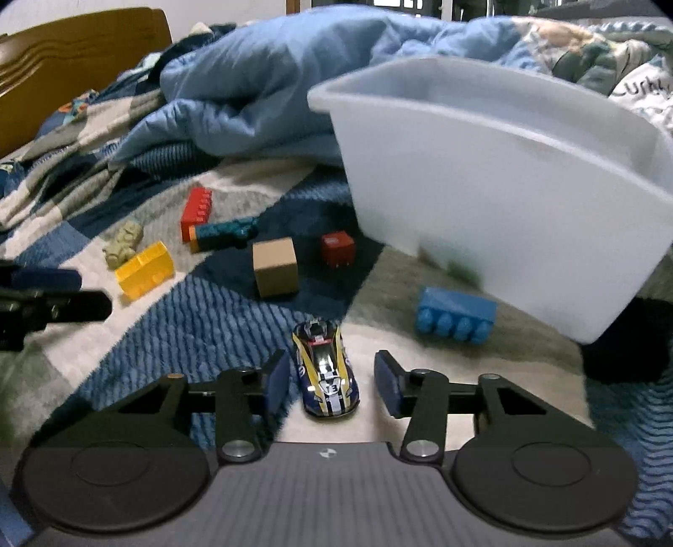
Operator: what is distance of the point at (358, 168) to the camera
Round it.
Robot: 23 centimetres
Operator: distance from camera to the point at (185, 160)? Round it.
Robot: 40 centimetres
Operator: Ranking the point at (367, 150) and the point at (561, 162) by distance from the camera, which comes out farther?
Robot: the point at (367, 150)
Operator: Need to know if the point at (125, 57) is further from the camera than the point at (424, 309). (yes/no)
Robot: yes
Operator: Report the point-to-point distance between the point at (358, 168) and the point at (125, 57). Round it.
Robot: 172 centimetres
